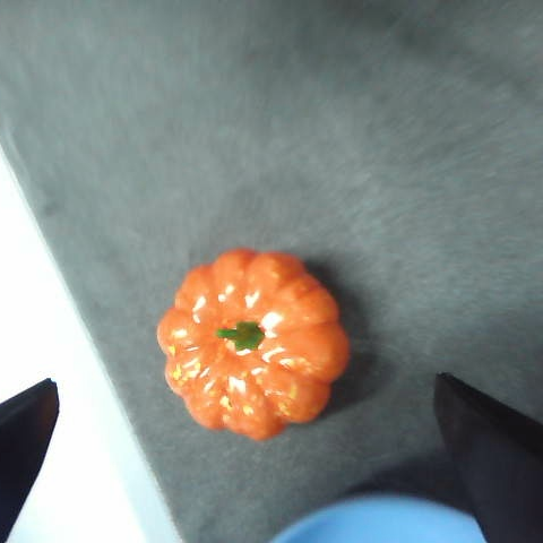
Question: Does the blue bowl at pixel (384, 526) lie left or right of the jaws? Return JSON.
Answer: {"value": "right"}

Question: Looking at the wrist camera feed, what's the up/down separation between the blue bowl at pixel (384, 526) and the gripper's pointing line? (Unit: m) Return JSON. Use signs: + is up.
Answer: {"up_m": -0.094}

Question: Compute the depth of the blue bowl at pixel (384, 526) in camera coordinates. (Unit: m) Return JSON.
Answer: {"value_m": 0.200}

